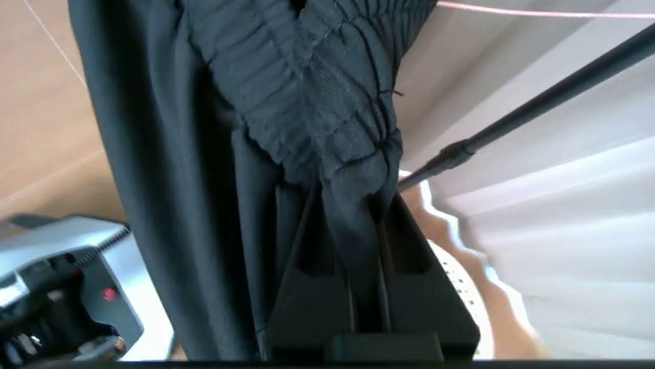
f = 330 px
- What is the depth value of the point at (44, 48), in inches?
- Its depth is about 45.3 in.
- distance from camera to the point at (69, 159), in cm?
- The camera is 107.9 cm from the point at (69, 159).
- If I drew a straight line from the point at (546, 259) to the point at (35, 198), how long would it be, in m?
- Best guess: 1.728 m.
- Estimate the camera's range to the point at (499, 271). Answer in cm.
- It's roughly 139.8 cm from the lens.
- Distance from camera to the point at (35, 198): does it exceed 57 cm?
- yes
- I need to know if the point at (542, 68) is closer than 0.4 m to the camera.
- no
